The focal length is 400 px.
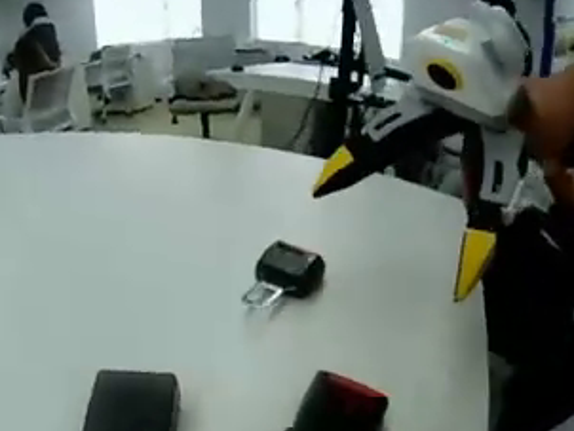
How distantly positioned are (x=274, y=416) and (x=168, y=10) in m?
5.14

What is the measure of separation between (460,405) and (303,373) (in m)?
0.12

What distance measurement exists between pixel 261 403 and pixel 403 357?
122 mm

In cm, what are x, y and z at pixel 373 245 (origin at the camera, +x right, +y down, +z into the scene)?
(9.5, 2.9, 43.8)

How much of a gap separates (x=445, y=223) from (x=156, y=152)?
466 mm

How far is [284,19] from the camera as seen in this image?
433.6cm

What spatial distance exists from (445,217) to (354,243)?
0.21 meters

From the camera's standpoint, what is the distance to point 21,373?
215mm

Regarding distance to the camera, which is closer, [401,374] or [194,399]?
[194,399]

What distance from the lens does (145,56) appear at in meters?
4.05

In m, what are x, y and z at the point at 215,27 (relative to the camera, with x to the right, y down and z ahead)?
(-0.682, -2.294, 4.428)

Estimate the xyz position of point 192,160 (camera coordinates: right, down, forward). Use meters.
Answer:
(-0.145, -0.091, 0.633)

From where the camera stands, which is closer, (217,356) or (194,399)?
(194,399)

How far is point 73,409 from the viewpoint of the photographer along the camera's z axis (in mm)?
199

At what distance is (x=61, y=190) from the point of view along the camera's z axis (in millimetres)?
496

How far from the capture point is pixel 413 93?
31.7 centimetres

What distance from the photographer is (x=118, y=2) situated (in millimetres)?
4372

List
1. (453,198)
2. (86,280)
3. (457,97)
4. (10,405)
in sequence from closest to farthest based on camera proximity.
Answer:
(10,405) → (457,97) → (86,280) → (453,198)

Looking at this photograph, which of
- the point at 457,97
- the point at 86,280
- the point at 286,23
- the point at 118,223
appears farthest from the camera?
the point at 286,23

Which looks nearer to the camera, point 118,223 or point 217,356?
point 217,356

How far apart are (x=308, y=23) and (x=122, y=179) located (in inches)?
172.33

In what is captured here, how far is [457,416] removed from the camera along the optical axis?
24.3cm

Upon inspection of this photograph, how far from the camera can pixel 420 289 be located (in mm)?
377
